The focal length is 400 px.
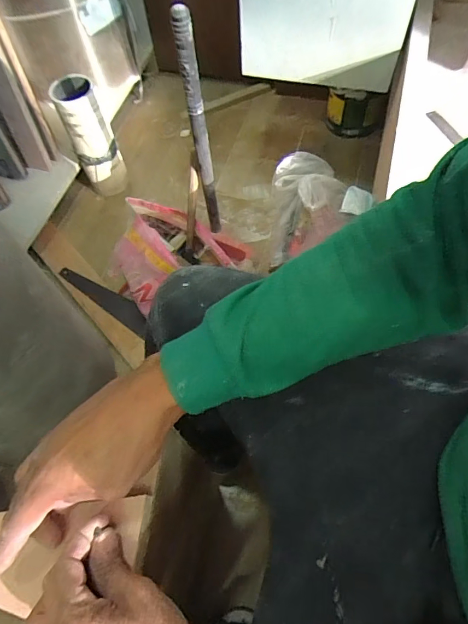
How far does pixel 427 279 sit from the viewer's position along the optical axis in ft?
0.947

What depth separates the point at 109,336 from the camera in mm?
1017

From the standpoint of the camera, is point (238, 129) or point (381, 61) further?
point (238, 129)

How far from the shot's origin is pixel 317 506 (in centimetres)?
34.1

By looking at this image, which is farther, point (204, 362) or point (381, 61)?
point (381, 61)

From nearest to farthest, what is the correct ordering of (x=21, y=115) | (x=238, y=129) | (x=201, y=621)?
(x=201, y=621) < (x=21, y=115) < (x=238, y=129)

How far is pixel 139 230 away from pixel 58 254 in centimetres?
38.1

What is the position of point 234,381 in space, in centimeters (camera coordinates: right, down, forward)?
(0.0, 5.3, 30.3)

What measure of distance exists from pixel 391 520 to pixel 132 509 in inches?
8.85

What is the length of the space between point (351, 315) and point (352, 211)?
1.776ft

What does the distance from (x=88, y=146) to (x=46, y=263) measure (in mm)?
341

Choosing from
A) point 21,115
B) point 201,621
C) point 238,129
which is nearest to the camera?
point 201,621

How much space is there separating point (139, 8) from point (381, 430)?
1.476 metres

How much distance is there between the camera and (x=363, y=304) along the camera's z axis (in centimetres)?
29.2

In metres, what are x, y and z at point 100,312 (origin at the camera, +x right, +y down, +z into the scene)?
(-0.346, 0.002, 1.040)

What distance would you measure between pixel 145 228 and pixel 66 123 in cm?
39.2

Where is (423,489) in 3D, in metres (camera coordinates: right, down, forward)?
(0.165, 0.153, 0.348)

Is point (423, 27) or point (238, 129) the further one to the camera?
point (238, 129)

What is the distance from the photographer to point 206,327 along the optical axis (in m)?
0.310

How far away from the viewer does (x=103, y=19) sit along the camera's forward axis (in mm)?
1176

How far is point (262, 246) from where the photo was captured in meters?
1.126

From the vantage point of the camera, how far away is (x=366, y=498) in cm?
34.4

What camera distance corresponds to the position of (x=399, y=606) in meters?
0.309
